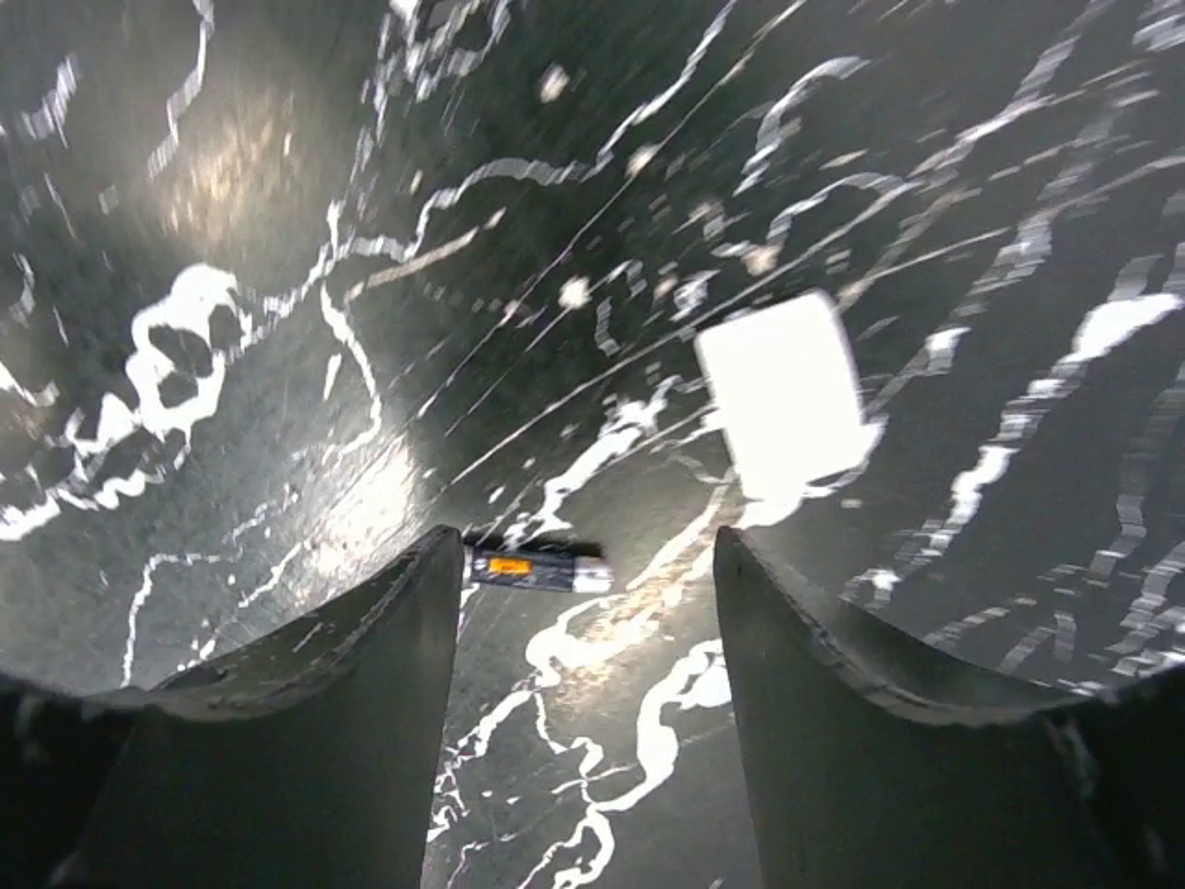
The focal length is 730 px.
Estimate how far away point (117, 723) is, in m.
0.043
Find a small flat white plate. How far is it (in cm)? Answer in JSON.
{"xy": [784, 393], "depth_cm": 19.5}
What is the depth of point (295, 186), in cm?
17.0
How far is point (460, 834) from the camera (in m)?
0.225
